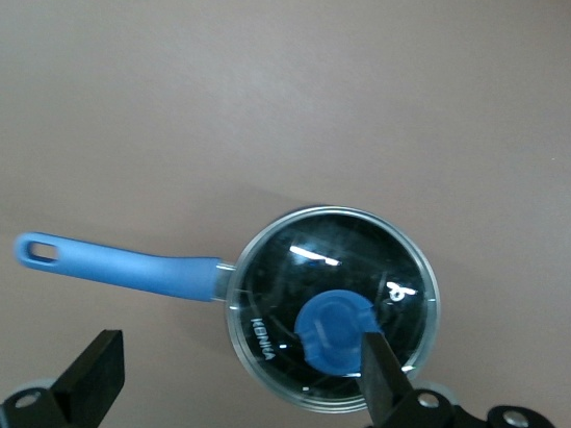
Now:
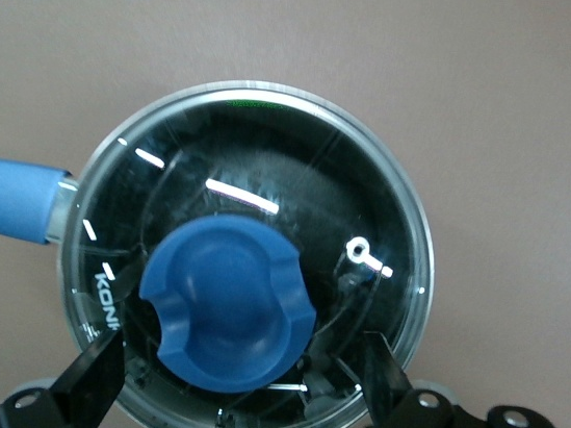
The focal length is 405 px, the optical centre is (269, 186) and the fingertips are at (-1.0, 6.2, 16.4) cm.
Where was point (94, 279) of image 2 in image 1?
[250, 322]
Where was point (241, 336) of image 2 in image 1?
[346, 347]
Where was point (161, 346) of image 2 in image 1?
[306, 355]
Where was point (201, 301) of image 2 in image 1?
[325, 331]
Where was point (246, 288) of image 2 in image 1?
[346, 323]
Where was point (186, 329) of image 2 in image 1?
[318, 346]
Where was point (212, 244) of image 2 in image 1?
[328, 303]
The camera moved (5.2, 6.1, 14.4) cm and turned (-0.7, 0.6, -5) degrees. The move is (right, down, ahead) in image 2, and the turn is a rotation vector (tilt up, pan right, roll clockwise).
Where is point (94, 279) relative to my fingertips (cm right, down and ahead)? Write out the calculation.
Same point in image 1: (250, 322)
Lens distortion: small
Corrected for the turn = (250, 322) rotated by (0.7, -0.6, 5) degrees = (234, 314)
Shift in x = 234 - 94 = 140 px
Pixels from centre = 234 - 269 = -35 px
Depth = (focal length × move right - pixels from centre × move ahead) / shift = (405 × 5.2 - (-35) × 14.4) / 140 = (2106 - (-504)) / 140 = 2610 / 140 = 18.6 cm
Right of the camera = (x - centre x) × depth / focal length = (94 - 269) × 18.6 / 405 = -8.0 cm
Down from the camera = (y - centre y) × depth / focal length = (279 - 186) × 18.6 / 405 = 4.3 cm
Offset = (right, down, depth) - fingertips = (-8.0, 4.3, 18.6) - (-1.0, 6.2, 16.4) = (-7.0, -1.9, 2.2) cm
Between the fingers? no
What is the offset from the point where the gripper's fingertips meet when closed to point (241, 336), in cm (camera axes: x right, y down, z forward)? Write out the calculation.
Same point in image 1: (346, 347)
Lens distortion: small
Corrected for the turn = (346, 347) rotated by (0.7, -0.6, 5) degrees = (327, 347)
Shift in x = 327 - 241 = 86 px
Pixels from centre = 327 - 269 = 58 px
Depth = (focal length × move right - pixels from centre × move ahead) / shift = (405 × 5.2 - 58 × 14.4) / 86 = (2106 - 835.2) / 86 = 1270.8 / 86 = 14.8 cm
Right of the camera = (x - centre x) × depth / focal length = (241 - 269) × 14.8 / 405 = -1.0 cm
Down from the camera = (y - centre y) × depth / focal length = (336 - 186) × 14.8 / 405 = 5.5 cm
Offset = (right, down, depth) - fingertips = (-1.0, 5.5, 14.8) - (-1.0, 6.2, 16.4) = (0.0, -0.7, -1.6) cm
Between the fingers? yes
